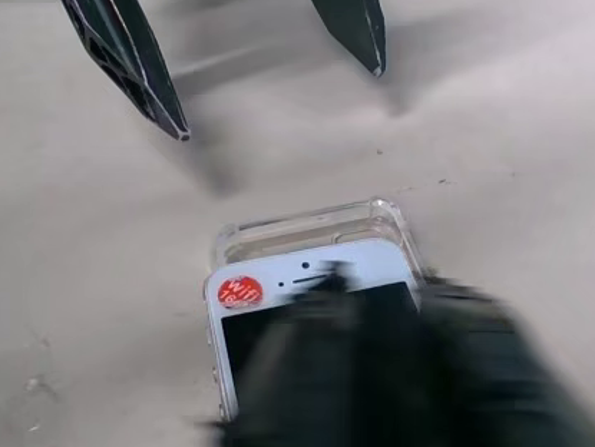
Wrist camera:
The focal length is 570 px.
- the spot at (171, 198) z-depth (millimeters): 192
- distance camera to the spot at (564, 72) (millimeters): 237
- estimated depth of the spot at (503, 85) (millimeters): 230
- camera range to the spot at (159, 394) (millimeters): 150
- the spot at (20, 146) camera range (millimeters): 206
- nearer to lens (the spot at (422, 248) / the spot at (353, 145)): spot at (422, 248)
